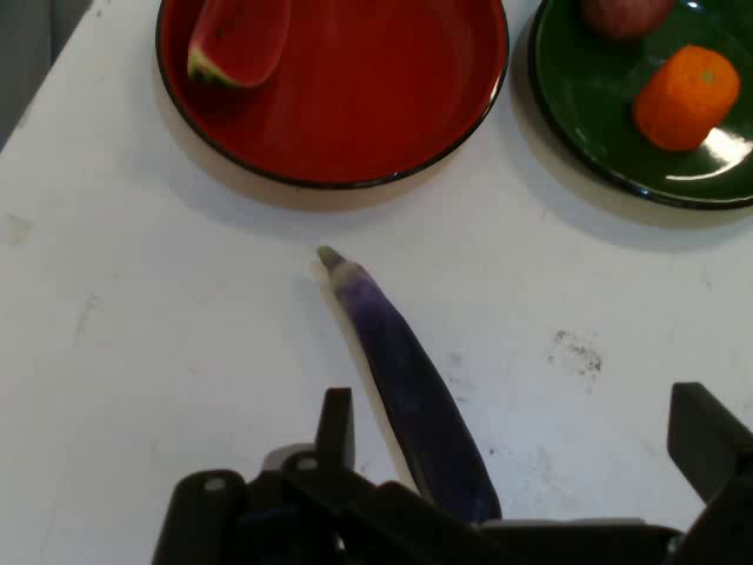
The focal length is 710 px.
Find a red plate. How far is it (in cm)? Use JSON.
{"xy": [352, 175], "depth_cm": 48.3}
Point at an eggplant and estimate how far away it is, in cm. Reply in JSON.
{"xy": [407, 377], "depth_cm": 42.8}
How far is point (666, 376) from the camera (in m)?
0.464
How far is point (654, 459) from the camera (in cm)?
44.4
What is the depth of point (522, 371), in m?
0.461
